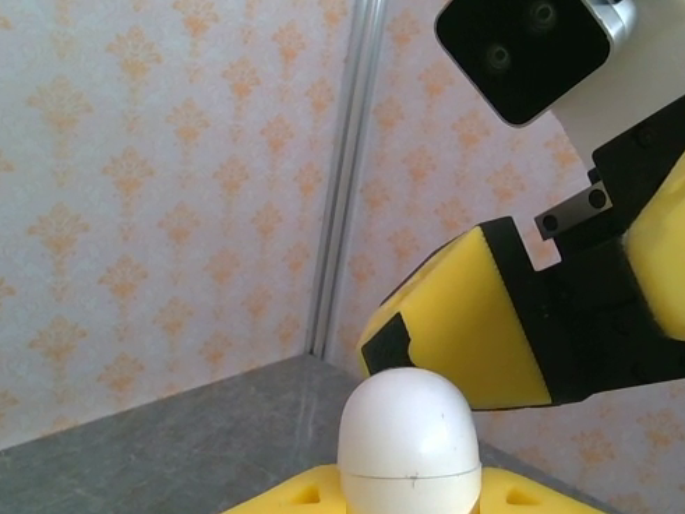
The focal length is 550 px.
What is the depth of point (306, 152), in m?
0.82
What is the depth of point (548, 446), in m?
0.77
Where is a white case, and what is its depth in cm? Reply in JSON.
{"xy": [410, 499], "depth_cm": 7.2}
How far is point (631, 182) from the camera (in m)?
0.15
